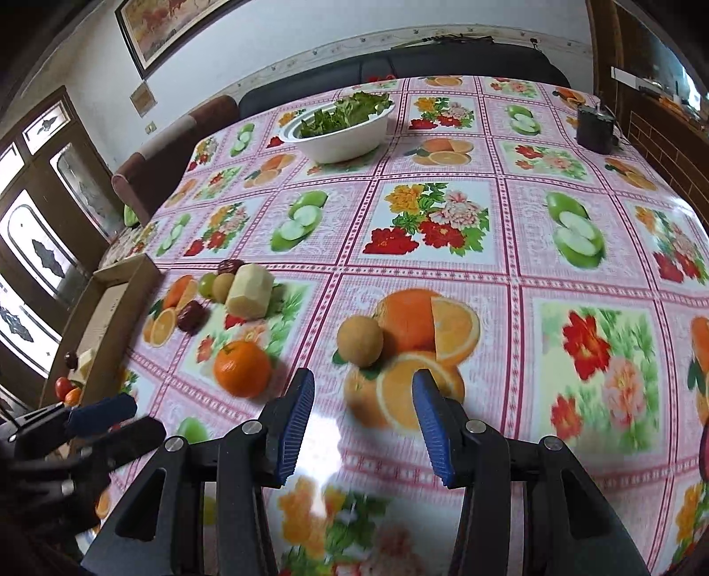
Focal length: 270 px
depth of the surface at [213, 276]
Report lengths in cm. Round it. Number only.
22

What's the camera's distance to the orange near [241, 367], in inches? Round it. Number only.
6

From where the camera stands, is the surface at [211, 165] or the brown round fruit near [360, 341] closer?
brown round fruit near [360, 341]

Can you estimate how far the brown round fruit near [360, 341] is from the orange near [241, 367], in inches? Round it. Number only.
3

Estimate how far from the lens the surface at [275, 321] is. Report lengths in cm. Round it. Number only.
19

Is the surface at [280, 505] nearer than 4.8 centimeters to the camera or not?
No

